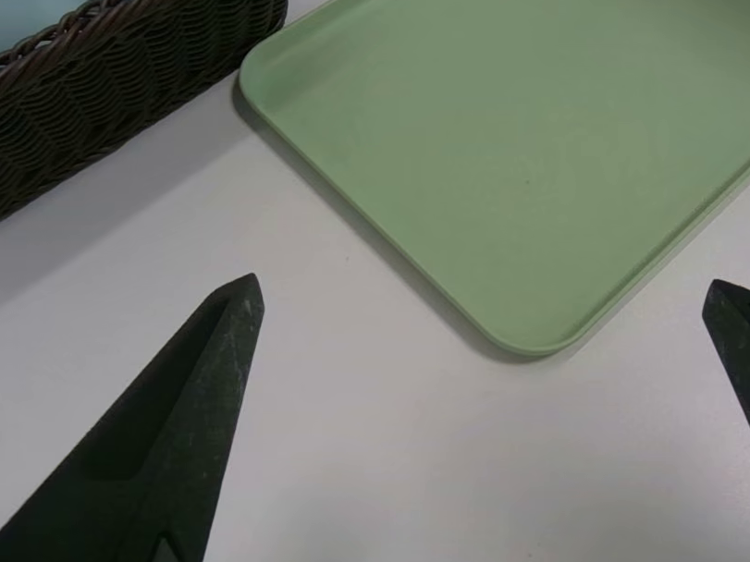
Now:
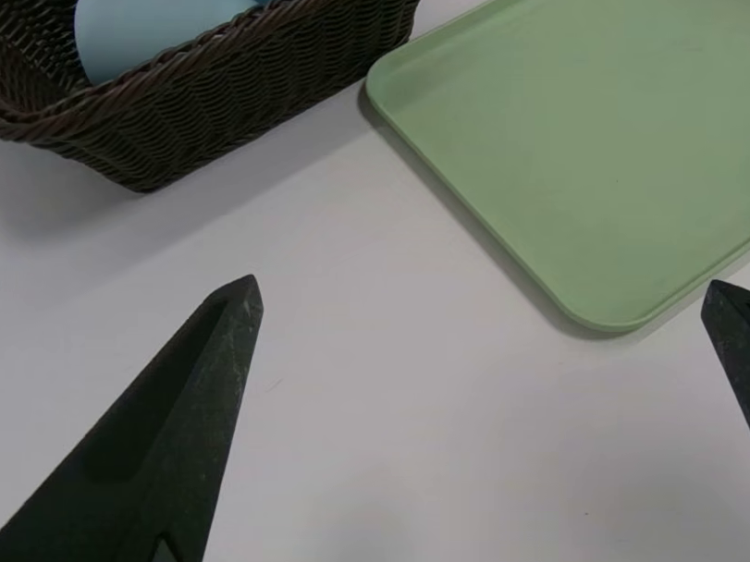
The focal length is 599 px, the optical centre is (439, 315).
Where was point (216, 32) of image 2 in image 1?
[42, 38]
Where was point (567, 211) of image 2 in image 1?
[478, 219]
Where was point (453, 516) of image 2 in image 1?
out of view
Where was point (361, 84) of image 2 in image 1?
[234, 78]
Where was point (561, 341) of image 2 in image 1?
[485, 367]
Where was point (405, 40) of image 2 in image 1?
[280, 25]
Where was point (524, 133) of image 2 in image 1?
[425, 131]
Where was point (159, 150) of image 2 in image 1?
out of view
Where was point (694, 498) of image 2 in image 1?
[632, 524]
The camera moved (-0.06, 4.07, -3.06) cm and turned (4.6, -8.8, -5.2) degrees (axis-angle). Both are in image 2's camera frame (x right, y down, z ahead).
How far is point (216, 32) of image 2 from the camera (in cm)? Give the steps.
In image 1: (42, 38)
Lens distortion: small
With the camera's turn undone = (42, 38) rotated by (-4.6, 8.8, 5.2) degrees = (194, 87)
Shift in y = 87 − 32 = 55 px
Pixels from centre = 87 − 315 = -228 px
Depth = (focal length × move down − pixels from centre × move ahead) / shift = (599 × 4.07 − (-228) × (-3.06)) / 55 = (2437.93 − 697.68) / 55 = 1740.25 / 55 = 31.6 cm
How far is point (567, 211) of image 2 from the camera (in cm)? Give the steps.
In image 1: (478, 219)
Lens distortion: small
With the camera's turn undone = (478, 219) rotated by (-4.6, 8.8, 5.2) degrees = (578, 274)
Shift in y = 274 − 211 = 63 px
Pixels from centre = 274 − 315 = -41 px
Depth = (focal length × move down − pixels from centre × move ahead) / shift = (599 × 4.07 − (-41) × (-3.06)) / 63 = (2437.93 − 125.46) / 63 = 2312.47 / 63 = 36.7 cm
